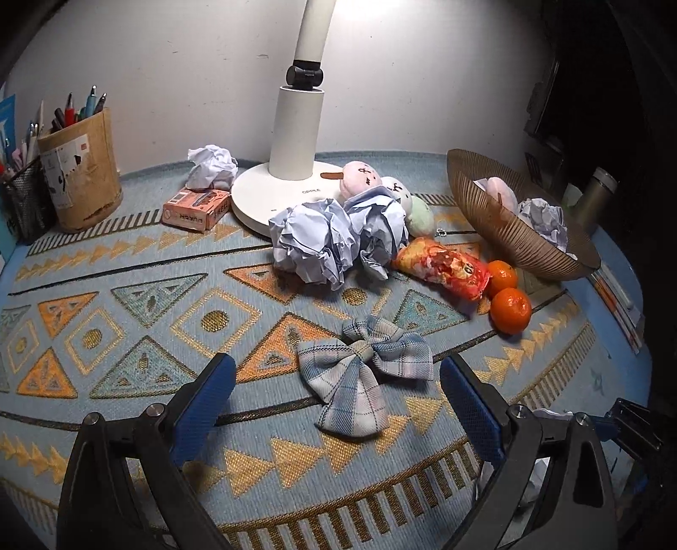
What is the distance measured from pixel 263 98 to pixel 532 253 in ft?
1.131

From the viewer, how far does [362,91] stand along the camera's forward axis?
276 millimetres

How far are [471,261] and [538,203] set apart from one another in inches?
7.13

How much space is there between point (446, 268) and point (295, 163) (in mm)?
181

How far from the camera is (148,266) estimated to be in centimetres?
17.2

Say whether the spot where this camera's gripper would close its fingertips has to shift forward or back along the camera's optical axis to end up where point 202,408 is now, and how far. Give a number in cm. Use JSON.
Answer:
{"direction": "back", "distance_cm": 5.1}

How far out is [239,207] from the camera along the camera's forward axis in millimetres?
214

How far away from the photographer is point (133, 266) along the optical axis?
16.8cm

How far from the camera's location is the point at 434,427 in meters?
0.132

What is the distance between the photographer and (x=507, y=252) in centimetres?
23.8

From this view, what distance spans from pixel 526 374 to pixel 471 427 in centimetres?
14.5

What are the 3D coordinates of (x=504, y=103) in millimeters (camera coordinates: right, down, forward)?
(320, -342, 327)

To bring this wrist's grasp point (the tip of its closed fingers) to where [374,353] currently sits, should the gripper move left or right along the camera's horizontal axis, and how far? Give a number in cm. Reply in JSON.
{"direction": "right", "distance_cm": 2.3}

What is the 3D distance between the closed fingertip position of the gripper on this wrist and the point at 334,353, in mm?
11

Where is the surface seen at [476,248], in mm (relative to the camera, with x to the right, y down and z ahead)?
(168, -42, 278)

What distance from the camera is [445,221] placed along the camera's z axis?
0.987 feet

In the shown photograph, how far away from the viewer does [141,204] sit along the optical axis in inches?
8.73

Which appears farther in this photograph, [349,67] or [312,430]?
[349,67]

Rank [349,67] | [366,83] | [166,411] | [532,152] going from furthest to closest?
1. [532,152]
2. [366,83]
3. [349,67]
4. [166,411]

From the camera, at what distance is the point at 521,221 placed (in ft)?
0.630

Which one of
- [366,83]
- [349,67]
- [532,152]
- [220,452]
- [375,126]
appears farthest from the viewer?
[532,152]

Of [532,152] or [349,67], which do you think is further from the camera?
[532,152]

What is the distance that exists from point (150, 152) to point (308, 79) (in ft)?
0.703

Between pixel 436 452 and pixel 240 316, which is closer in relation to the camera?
pixel 436 452

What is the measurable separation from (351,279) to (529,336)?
18.2 centimetres

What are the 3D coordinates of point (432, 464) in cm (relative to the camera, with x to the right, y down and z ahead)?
(5.5, 10.4, 11.5)

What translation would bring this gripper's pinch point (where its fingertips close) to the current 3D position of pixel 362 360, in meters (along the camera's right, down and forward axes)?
(0.015, 0.008, 0.010)
